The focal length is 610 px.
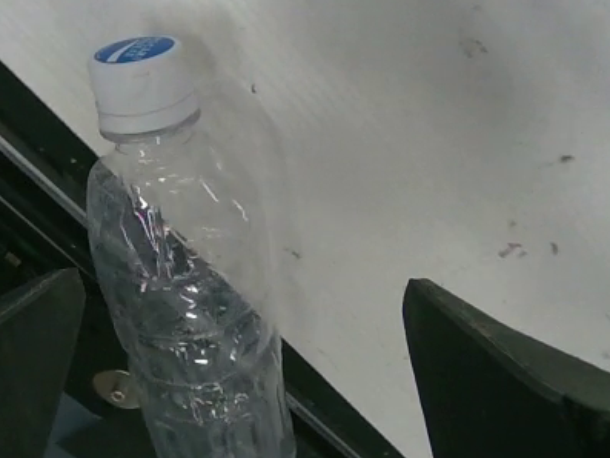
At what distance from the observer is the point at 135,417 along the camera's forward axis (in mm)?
325

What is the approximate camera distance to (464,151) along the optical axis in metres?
0.216

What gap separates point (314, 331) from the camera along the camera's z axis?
276 mm

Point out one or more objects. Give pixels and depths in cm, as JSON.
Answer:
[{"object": "bottle", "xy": [188, 329], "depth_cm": 21.1}]

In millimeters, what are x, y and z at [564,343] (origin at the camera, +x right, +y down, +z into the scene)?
(108, 48, 262)

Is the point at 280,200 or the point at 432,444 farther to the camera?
the point at 280,200

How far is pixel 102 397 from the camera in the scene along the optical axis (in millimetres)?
318

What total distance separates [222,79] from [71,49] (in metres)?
0.056

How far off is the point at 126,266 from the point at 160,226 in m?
0.018

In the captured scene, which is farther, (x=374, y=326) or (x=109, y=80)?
(x=374, y=326)

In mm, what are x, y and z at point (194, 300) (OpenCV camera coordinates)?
(-38, 25, 208)

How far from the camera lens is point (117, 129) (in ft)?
0.577

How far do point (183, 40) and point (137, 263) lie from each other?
3.06 inches

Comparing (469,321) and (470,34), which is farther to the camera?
(470,34)

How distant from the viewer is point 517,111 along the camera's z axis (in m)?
0.205

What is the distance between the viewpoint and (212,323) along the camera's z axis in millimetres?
214

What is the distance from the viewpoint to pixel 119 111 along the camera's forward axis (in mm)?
172

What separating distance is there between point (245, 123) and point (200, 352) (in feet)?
0.277
